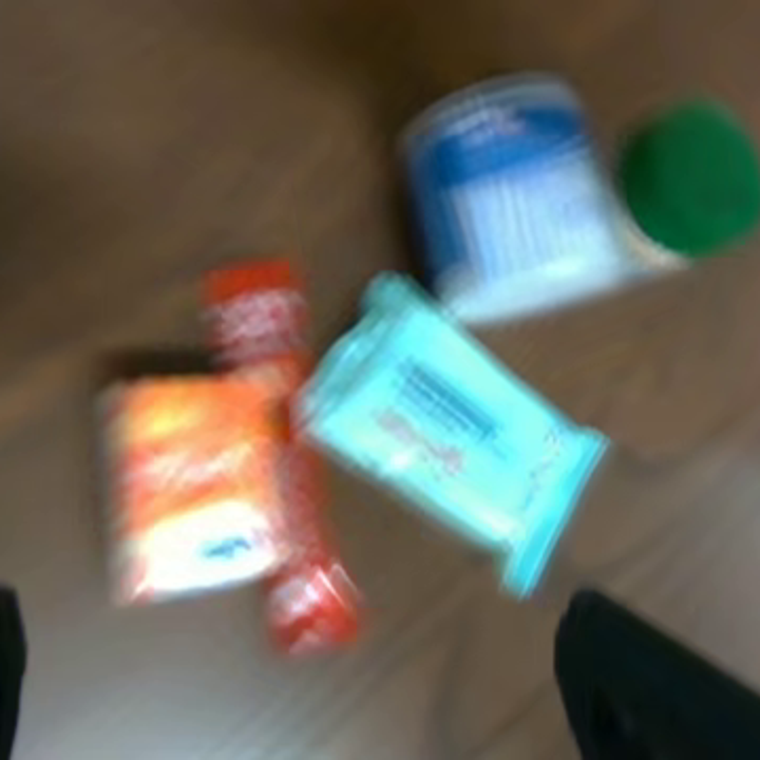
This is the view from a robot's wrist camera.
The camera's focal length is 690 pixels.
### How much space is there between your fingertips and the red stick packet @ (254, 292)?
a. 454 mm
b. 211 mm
b. 211 mm

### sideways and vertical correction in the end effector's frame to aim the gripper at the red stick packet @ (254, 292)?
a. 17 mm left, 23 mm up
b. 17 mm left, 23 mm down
b. 17 mm left, 23 mm down

